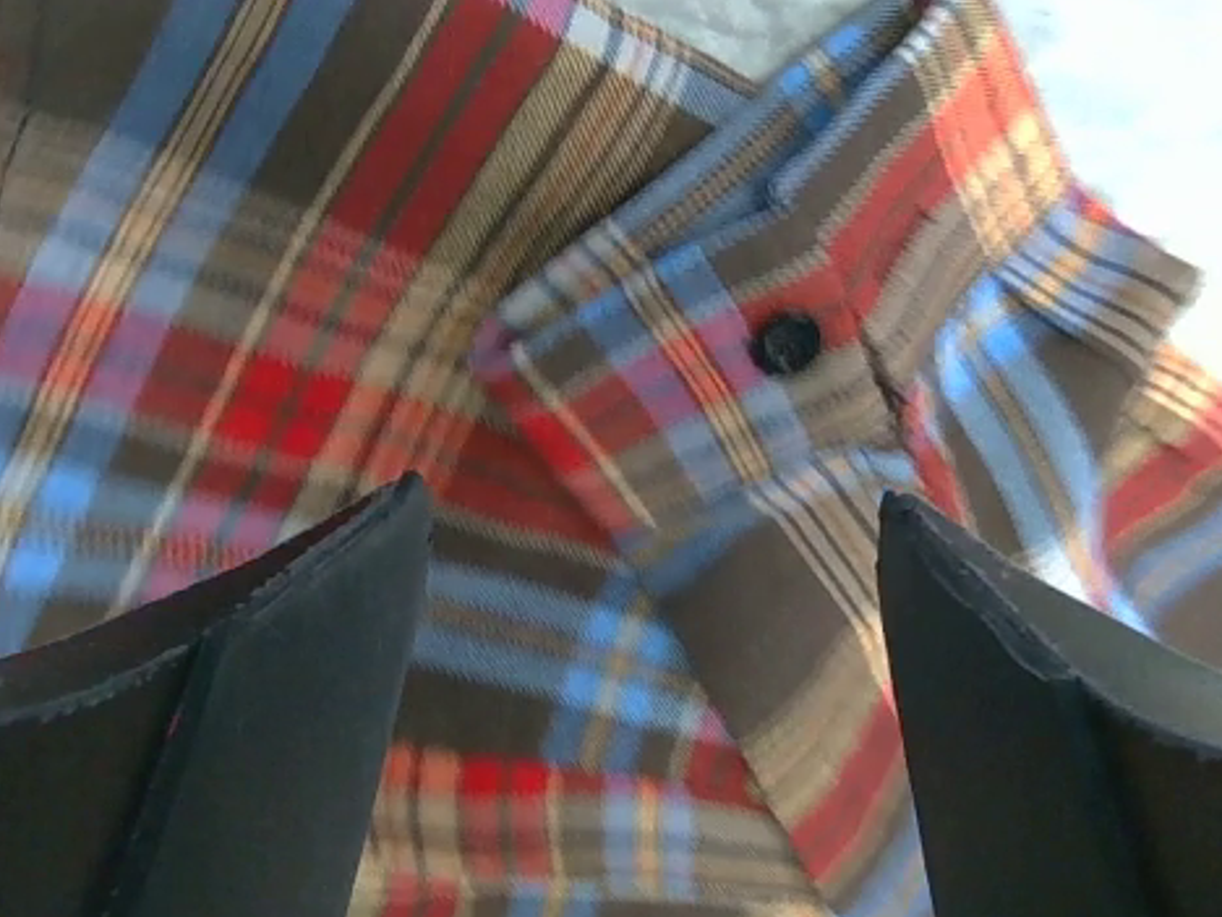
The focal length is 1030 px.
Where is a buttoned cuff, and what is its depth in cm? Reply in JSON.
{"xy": [784, 343], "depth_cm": 17.4}
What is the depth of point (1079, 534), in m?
0.222
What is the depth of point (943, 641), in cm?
11.1
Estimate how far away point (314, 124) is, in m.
0.153
